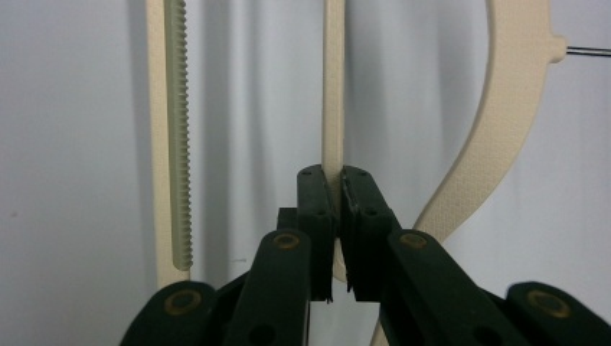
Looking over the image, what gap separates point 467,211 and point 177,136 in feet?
0.28

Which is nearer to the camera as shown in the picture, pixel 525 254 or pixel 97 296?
pixel 97 296

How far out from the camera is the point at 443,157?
160mm

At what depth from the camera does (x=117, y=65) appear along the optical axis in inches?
5.23

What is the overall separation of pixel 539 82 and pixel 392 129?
7.7 cm

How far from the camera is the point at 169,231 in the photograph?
0.301 feet

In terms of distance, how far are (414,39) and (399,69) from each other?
0.02 meters

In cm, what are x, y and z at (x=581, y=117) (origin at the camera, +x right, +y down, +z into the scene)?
(15.3, -3.1, 17.3)

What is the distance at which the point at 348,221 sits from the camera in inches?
3.17

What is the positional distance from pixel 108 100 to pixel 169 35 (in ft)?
0.22

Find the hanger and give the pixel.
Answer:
(332, 108)

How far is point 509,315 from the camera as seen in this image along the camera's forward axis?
0.06 meters

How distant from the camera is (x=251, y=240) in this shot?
146 millimetres

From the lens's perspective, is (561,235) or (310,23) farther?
(561,235)

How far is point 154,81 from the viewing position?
0.09 m

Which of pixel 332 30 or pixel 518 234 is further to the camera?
pixel 518 234

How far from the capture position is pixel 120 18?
0.13 m

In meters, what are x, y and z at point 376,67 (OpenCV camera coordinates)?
(0.035, -0.051, 0.152)
